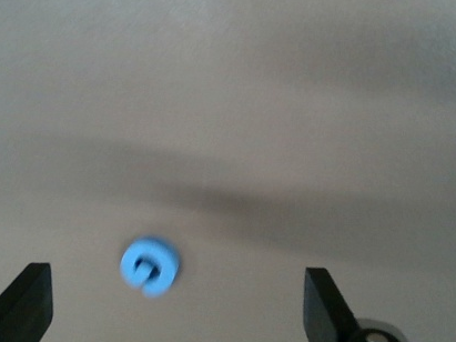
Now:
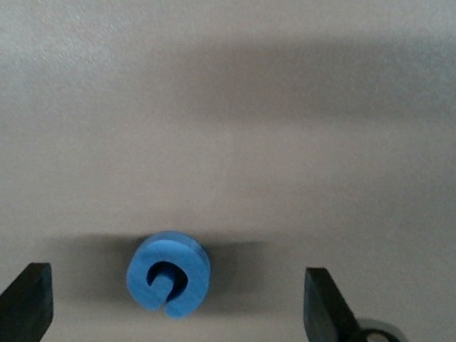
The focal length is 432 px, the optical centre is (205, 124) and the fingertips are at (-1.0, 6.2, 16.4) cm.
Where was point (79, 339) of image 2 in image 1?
[87, 309]
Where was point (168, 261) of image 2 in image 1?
[151, 256]
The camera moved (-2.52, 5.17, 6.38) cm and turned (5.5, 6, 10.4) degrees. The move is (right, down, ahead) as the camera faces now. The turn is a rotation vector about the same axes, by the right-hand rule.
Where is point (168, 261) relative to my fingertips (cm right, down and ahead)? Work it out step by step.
In image 1: (151, 256)
Lens distortion: small
Without the rotation = (151, 256) rotated by (-5.5, -6, -10.4) degrees = (132, 318)
Parallax in y = 318 - 261 = 57 px
Pixels from centre = 318 - 124 = 194 px
Depth = (focal length * move down - pixels from centre * move ahead) / parallax = (432 * 5.17 - 194 * 6.38) / 57 = (2233.44 - 1237.72) / 57 = 995.72 / 57 = 17.5 cm
Right of the camera = (x - centre x) * depth / focal length = (168 - 205) * 17.5 / 432 = -1.5 cm
Down from the camera = (y - centre y) * depth / focal length = (261 - 124) * 17.5 / 432 = 5.5 cm
Offset = (right, down, depth) - fingertips = (-1.5, 5.5, 17.5) - (-1.0, 6.2, 16.4) = (-0.5, -0.7, 1.1) cm
If I closed now, would that point be between the fingertips? maybe
